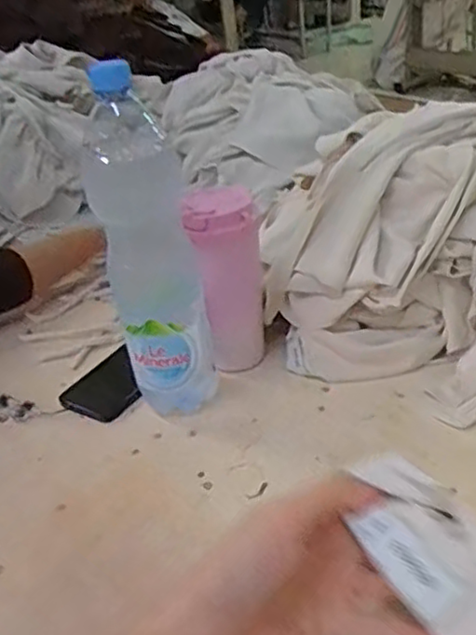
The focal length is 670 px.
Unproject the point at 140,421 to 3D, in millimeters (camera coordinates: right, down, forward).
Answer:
(-101, 108, 697)

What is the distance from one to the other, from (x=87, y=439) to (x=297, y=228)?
32.8 centimetres

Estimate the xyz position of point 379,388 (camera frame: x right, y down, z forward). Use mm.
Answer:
(147, 74, 683)

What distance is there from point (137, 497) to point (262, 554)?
0.356 m

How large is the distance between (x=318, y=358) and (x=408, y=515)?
44.0 centimetres

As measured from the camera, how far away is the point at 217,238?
2.124 ft

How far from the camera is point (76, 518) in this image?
1.981 feet

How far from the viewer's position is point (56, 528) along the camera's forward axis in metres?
0.597

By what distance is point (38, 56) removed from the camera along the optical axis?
3.950 feet

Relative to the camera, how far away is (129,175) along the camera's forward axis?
58.1cm

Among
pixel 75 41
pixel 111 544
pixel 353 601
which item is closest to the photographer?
pixel 353 601

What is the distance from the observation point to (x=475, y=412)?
2.077 ft

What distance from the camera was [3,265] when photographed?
0.956 metres

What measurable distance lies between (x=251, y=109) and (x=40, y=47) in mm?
382

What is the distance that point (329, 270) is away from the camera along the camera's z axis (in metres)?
0.723

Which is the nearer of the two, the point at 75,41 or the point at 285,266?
the point at 285,266

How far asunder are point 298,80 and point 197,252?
25.32 inches

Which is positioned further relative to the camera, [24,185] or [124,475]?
[24,185]

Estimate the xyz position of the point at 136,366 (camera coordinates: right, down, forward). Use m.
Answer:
(-0.100, 0.049, 0.668)

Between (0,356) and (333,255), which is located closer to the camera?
(333,255)

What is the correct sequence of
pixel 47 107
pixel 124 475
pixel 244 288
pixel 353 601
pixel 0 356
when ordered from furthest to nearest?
pixel 47 107 > pixel 0 356 > pixel 244 288 > pixel 124 475 > pixel 353 601

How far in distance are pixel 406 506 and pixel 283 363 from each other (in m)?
0.457

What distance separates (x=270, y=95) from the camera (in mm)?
1127
